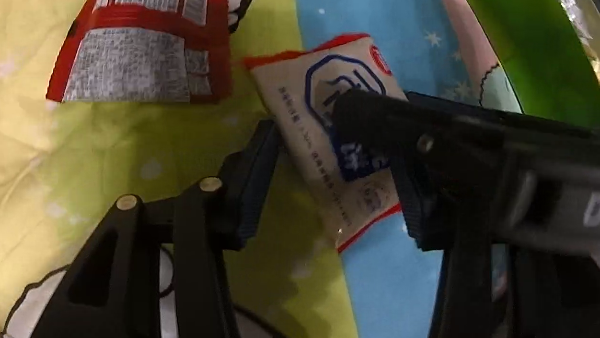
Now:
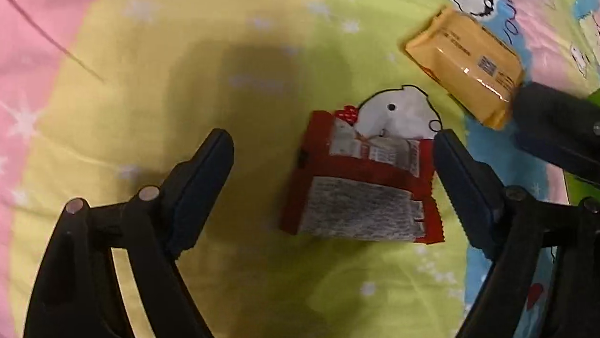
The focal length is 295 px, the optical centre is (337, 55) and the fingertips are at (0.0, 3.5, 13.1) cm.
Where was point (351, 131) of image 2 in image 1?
out of view
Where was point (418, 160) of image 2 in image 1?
[206, 6]
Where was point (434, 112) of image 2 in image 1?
out of view
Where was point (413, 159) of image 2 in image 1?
[192, 4]
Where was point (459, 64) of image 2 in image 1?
out of view
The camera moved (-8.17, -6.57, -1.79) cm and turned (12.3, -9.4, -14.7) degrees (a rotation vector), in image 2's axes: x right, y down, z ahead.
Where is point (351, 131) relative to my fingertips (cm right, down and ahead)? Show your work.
In image 1: out of view, so can't triangulate
Estimated depth ≈ 14.3 cm
Right of the camera = (x - centre x) × depth / focal length = (351 - 337) × 14.3 / 295 = 0.7 cm
Down from the camera = (y - centre y) × depth / focal length = (131 - 55) × 14.3 / 295 = 3.7 cm
Offset = (right, down, depth) - fingertips = (0.7, 3.7, 14.3) - (0.0, 3.5, 13.1) = (0.7, 0.2, 1.2) cm
Between the fingers? maybe
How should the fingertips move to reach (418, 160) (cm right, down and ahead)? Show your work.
In image 1: (206, 6)
Lens distortion: too large to triangulate
Estimated depth ≈ 15.3 cm
Right of the camera ≈ 4.6 cm
Down from the camera ≈ 5.9 cm
Offset = (right, down, depth) - fingertips = (4.6, 5.9, 15.3) - (0.0, 3.5, 13.1) = (4.6, 2.4, 2.2) cm
Between the fingers? no
